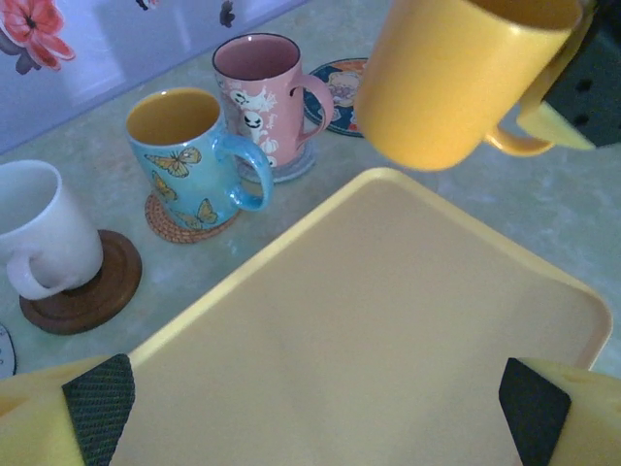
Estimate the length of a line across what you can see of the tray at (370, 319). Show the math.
Real span ~ 36.9 cm
Edge pixels: (178, 316), (610, 316)
Apparent span = 610 - 178 = 432 px
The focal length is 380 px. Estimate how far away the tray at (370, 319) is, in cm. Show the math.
Depth = focal length * real span / apparent span = 380 * 36.9 / 432 = 32.5 cm
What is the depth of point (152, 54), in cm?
59.1
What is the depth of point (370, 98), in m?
0.209
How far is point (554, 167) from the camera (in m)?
0.439
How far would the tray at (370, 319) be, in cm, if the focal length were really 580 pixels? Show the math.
Depth = focal length * real span / apparent span = 580 * 36.9 / 432 = 49.5 cm
